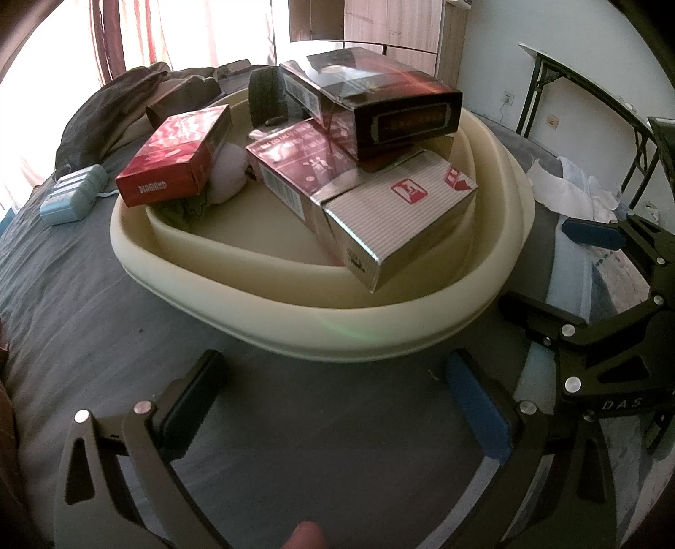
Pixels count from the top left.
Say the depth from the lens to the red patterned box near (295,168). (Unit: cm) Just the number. 9.2
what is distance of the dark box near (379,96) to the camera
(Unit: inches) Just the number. 3.0
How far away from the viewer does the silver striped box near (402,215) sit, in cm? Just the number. 7.9
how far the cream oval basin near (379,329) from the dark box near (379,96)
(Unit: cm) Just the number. 8.0
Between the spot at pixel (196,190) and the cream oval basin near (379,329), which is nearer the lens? cream oval basin near (379,329)
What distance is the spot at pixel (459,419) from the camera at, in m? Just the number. 0.095
